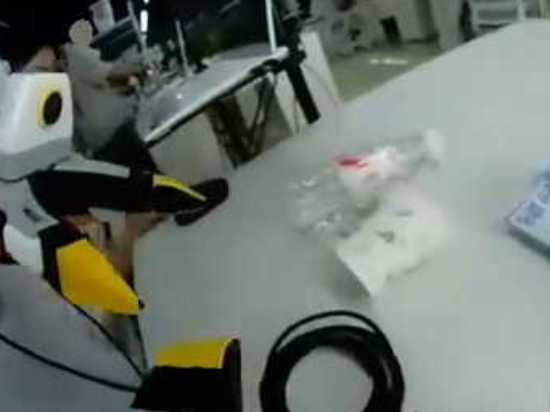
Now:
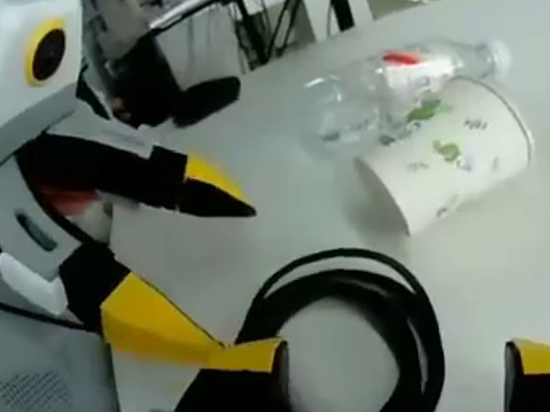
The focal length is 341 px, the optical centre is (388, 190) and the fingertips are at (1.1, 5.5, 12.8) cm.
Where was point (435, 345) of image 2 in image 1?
[394, 364]
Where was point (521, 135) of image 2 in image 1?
[439, 216]
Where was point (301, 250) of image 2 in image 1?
[296, 316]
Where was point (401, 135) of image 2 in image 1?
[353, 230]
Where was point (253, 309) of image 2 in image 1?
[269, 361]
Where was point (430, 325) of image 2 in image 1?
[387, 353]
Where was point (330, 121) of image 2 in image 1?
[306, 216]
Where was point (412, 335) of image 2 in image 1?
[380, 362]
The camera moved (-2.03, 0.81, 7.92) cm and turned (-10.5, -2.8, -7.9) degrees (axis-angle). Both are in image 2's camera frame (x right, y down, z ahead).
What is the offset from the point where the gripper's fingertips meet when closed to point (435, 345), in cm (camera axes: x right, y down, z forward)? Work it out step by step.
Same point in image 1: (394, 364)
Lens distortion: too large to triangulate
Depth by eye: about 13.3 cm
Right of the camera: about 2.0 cm
Down from the camera: about 6.6 cm
From the fingertips = (right, down, depth) - fingertips = (2.0, 6.6, 13.3) - (1.1, 5.5, 12.8) = (0.9, 1.1, 0.5) cm
Would the fingertips close on that exact spot? maybe
